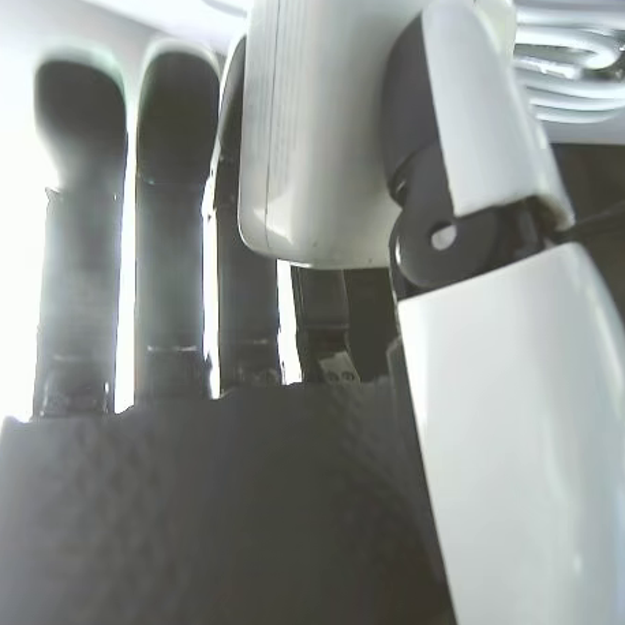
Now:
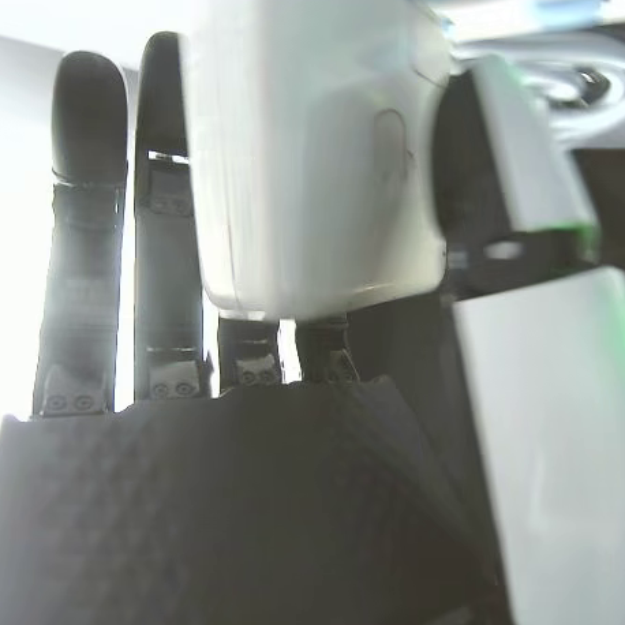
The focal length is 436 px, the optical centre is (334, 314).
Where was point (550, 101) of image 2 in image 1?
[585, 70]
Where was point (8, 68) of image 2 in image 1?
[47, 21]
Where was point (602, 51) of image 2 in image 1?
out of view
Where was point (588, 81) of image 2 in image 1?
out of view
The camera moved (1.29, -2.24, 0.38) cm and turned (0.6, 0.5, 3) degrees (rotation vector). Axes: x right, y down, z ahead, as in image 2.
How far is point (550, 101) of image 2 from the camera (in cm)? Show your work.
Same point in image 1: (585, 70)
Lens distortion: too large to triangulate
Depth ≈ 22.7 cm
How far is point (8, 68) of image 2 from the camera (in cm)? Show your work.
Same point in image 1: (47, 21)
Lens distortion: too large to triangulate
Depth ≈ 30.2 cm
